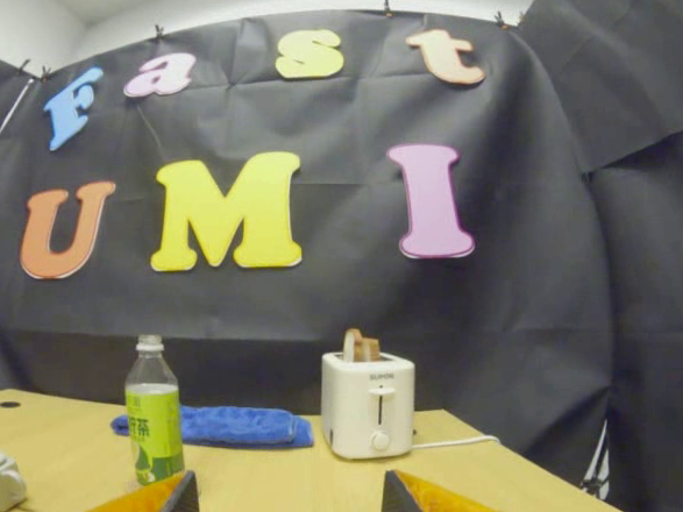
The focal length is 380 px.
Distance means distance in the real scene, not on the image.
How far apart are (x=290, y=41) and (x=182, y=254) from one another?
2.837 feet

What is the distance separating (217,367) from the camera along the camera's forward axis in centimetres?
73.1

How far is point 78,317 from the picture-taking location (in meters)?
0.76

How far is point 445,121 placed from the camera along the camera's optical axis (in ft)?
2.88

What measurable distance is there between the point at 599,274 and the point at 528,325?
230 mm

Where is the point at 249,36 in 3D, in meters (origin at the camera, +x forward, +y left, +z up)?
(1.047, 0.275, 0.877)

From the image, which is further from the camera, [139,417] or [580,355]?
[580,355]

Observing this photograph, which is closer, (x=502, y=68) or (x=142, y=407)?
(x=142, y=407)

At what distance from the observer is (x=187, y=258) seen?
0.80m

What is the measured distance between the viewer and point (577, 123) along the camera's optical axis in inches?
30.48

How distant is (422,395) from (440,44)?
45.21 inches

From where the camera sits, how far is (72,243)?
827mm

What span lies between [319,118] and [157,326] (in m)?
0.71

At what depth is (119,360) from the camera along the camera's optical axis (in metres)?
0.73

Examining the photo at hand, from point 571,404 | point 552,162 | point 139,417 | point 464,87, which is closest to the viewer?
point 139,417

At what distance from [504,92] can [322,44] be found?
1.869ft

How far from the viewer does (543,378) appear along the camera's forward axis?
67.7cm

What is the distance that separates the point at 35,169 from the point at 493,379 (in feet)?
5.00

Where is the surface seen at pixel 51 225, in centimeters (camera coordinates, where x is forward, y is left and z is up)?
(85.0, 83.4, 14.4)

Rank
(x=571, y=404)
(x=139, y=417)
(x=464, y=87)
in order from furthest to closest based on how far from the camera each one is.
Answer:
(x=464, y=87), (x=571, y=404), (x=139, y=417)

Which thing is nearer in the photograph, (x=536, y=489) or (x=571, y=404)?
(x=536, y=489)

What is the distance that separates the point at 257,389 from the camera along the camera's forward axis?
28.58 inches

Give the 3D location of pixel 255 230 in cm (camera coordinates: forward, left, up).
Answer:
(81.5, 19.0, 6.6)
